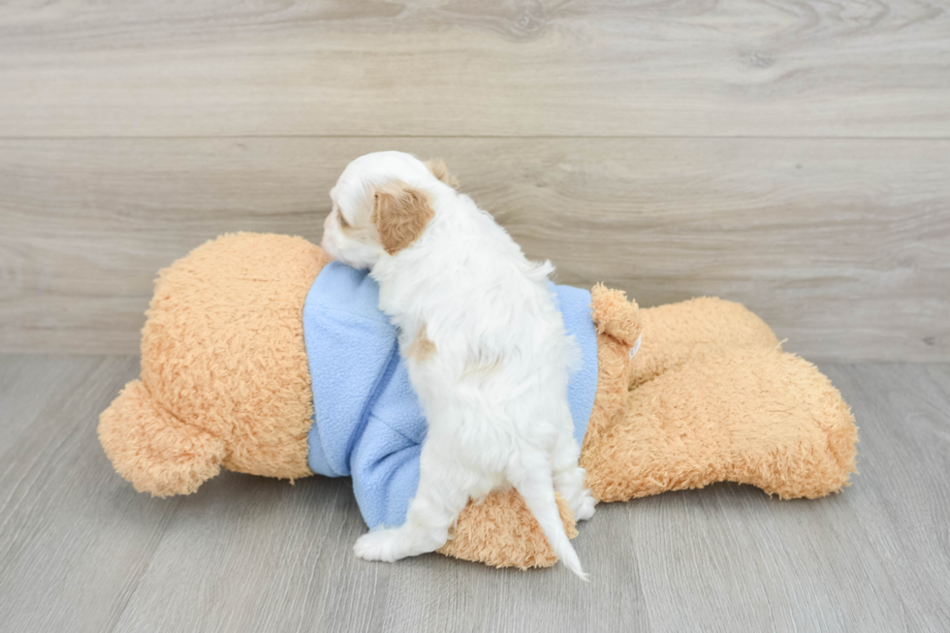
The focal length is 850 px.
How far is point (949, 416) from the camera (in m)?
0.699
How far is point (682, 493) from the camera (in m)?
0.616
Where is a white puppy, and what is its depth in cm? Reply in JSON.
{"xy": [464, 349], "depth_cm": 51.9}
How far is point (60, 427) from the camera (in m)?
0.695
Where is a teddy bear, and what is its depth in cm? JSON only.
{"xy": [627, 425], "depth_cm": 61.8}
